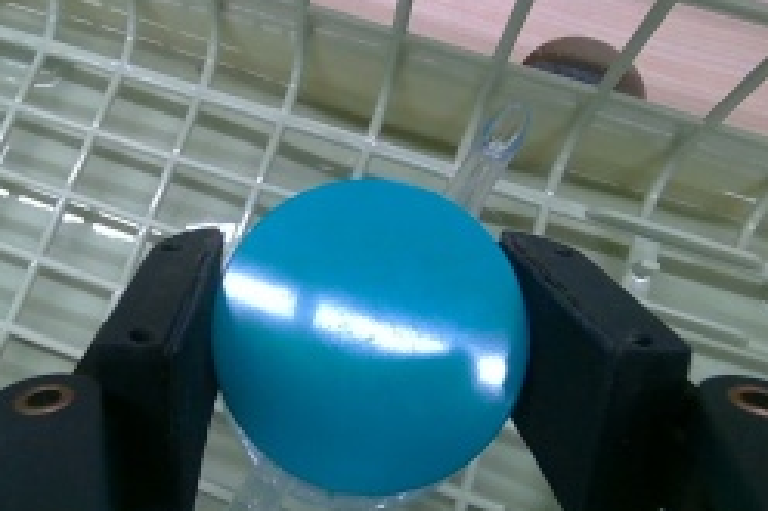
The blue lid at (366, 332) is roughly 3.6 cm across.
